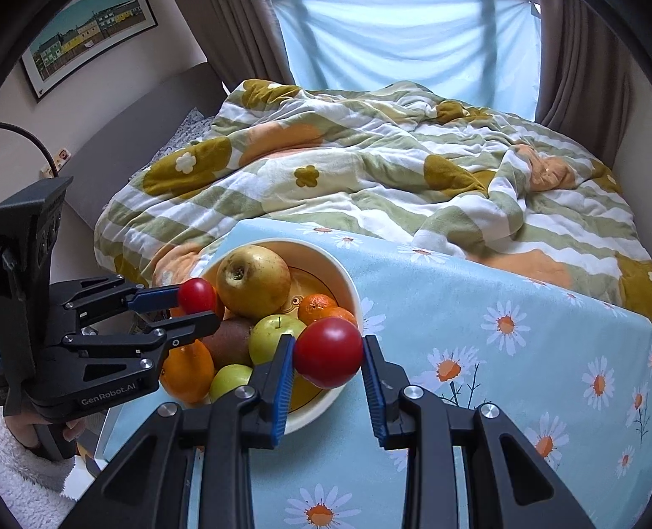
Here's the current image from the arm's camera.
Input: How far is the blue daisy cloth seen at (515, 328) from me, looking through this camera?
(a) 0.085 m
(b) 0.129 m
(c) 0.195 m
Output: c
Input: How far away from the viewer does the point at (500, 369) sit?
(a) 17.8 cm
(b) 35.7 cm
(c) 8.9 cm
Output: a
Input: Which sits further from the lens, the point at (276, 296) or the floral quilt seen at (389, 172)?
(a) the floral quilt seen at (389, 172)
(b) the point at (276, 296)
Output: a
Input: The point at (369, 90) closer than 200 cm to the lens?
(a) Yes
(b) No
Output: a
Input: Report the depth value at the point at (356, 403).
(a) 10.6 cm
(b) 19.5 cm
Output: b
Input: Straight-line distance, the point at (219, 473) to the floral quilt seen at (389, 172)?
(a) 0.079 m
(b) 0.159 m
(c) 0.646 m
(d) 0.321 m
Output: c
